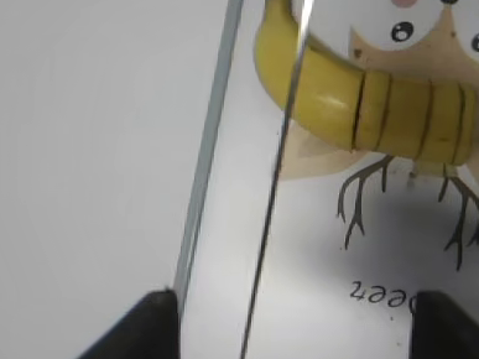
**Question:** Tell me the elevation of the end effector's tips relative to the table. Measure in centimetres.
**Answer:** I'd estimate 19 centimetres.

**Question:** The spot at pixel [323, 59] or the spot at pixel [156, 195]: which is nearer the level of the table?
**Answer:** It's the spot at pixel [156, 195].

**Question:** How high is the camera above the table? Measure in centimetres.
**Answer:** It's 31 centimetres up.

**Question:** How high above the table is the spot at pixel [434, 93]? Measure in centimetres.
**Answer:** Its height is 3 centimetres.

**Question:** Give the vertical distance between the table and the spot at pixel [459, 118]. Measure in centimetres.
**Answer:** It's 3 centimetres up.

